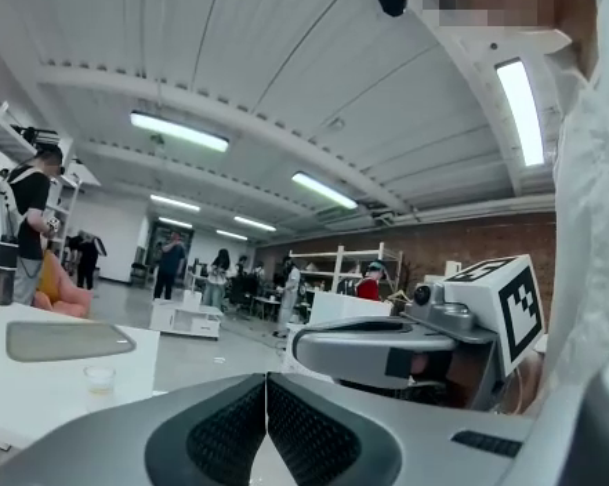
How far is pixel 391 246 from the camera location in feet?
13.360

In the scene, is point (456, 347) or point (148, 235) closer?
point (456, 347)

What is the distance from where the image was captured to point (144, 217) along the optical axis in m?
4.634

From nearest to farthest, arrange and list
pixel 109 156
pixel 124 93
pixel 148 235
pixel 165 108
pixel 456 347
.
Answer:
pixel 456 347 → pixel 124 93 → pixel 165 108 → pixel 109 156 → pixel 148 235

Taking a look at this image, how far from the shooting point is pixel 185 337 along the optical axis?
243.0cm

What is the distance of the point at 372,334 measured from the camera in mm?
137

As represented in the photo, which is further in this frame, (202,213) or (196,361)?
(202,213)

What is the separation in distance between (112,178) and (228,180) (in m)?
3.229

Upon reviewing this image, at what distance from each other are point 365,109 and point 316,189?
52.51 inches

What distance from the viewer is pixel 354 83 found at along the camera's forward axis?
1.777m

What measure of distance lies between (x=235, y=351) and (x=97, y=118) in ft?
13.494

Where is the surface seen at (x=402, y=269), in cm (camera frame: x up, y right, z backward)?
(-45.9, 179.1, -370.9)

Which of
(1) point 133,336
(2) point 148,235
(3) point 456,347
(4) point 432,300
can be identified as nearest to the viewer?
(3) point 456,347

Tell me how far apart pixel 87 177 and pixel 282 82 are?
219.02 inches

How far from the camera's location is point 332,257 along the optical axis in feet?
16.169

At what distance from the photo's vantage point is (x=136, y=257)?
14.737 ft

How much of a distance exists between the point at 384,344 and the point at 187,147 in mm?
3845

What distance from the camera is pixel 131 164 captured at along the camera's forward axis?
11.205 ft

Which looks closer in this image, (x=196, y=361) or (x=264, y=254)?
(x=196, y=361)

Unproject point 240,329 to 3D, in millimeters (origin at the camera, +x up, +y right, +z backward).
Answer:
(-1644, -1181, -3618)

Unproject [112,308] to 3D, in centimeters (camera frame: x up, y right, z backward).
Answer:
(-104.3, -318.0, -248.8)

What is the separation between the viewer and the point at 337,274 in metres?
4.166

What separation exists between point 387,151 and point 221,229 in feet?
14.044
